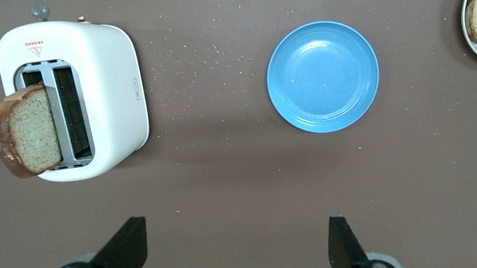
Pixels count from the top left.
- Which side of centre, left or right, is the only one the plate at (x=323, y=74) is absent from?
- left
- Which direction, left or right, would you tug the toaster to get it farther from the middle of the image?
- left
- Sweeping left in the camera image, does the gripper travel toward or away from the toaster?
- toward
